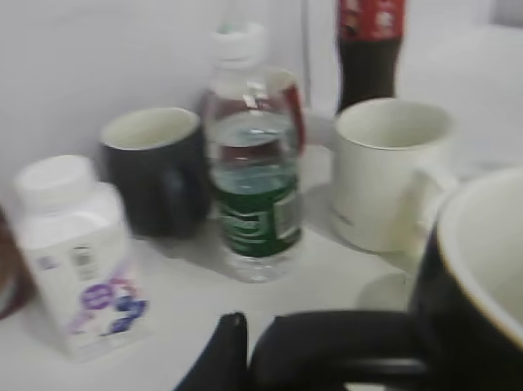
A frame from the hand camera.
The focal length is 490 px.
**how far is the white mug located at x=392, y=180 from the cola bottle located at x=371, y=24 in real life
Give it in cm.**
16.6

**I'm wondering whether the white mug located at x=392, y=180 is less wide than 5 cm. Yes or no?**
no

